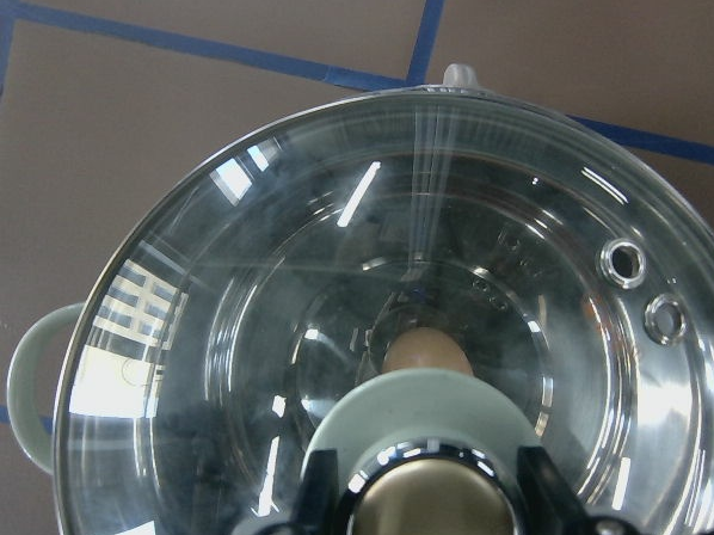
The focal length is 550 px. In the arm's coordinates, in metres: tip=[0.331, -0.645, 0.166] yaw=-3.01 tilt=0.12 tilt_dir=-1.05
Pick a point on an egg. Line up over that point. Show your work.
Egg: pixel (424, 350)
Going straight down, the gripper lands at: (426, 478)
Error right in the picture ≈ 0.001 m
Error up in the picture ≈ 0.024 m
Picture right, in the arm's axes = (cos(yaw), sin(yaw)) = (cos(-3.01), sin(-3.01)) = (-0.991, -0.131)
Picture up, in the arm's axes = (-sin(yaw), cos(yaw)) = (0.131, -0.991)
Move = error right × picture right + error up × picture up = 0.001 × (-0.991, -0.131) + 0.024 × (0.131, -0.991) = (0.002, -0.024) m
New position = tip + move = (0.331, -0.645) + (0.002, -0.024) = (0.333, -0.669) m
Length of the move = √(0.002² + (-0.024)²) = 0.024 m
Lined up before moving (within 0.02 m)? 0.024 ≥ 0.02, so no
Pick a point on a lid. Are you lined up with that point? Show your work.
Lid: pixel (274, 299)
Going straight down, the gripper lands at: (426, 478)
Error right in the picture ≈ -0.069 m
Error up in the picture ≈ 0.049 m
Picture right, in the arm's axes = (cos(yaw), sin(yaw)) = (cos(-3.01), sin(-3.01)) = (-0.991, -0.131)
Picture up, in the arm's axes = (-sin(yaw), cos(yaw)) = (0.131, -0.991)
Move = error right × picture right + error up × picture up = -0.069 × (-0.991, -0.131) + 0.049 × (0.131, -0.991) = (0.075, -0.040) m
New position = tip + move = (0.331, -0.645) + (0.075, -0.040) = (0.406, -0.685) m
Length of the move = √(0.075² + (-0.040)²) = 0.085 m
Lined up (within 0.02 m)? 0.085 ≥ 0.02, so no
